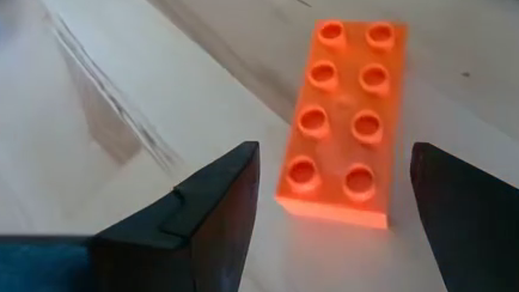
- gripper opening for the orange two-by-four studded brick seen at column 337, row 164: 3.0 cm
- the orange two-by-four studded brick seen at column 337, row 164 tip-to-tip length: 6.5 cm
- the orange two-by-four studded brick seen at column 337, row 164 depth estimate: 11.0 cm
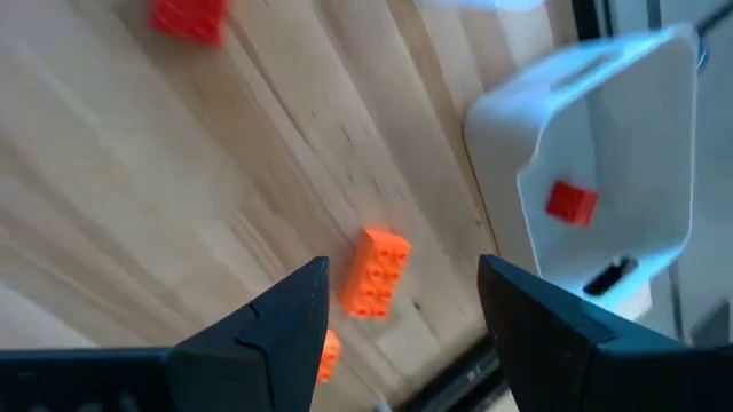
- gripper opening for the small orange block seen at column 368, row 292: 3.5 cm
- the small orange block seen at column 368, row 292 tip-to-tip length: 6.5 cm
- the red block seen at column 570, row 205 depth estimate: 33.9 cm
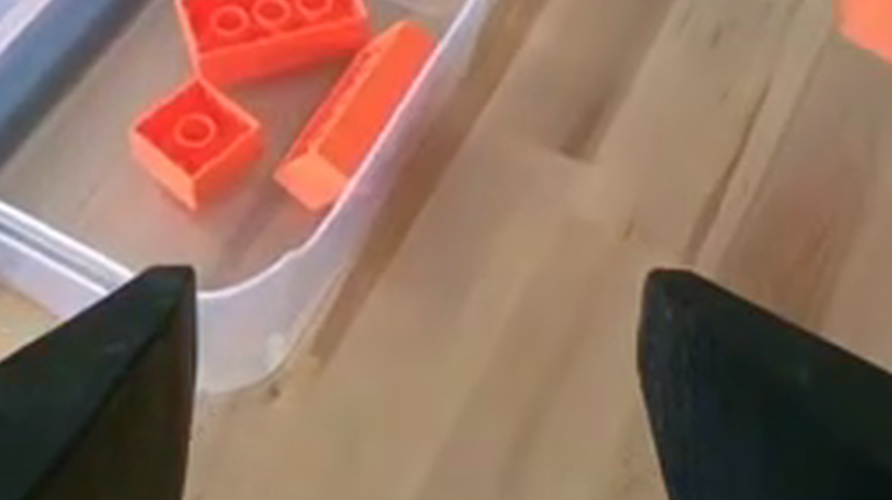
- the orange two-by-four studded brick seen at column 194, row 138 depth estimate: 39.1 cm
